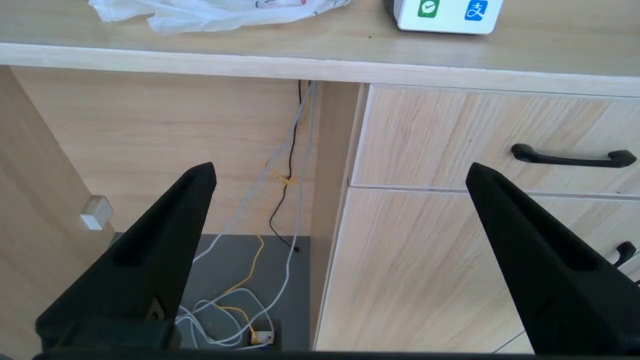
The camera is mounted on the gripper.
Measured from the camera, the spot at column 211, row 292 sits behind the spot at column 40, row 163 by 24 cm.
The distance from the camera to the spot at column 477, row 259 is 53 cm.
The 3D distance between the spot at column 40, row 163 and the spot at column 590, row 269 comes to 111 cm.
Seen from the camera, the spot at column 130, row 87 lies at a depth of 79 cm.
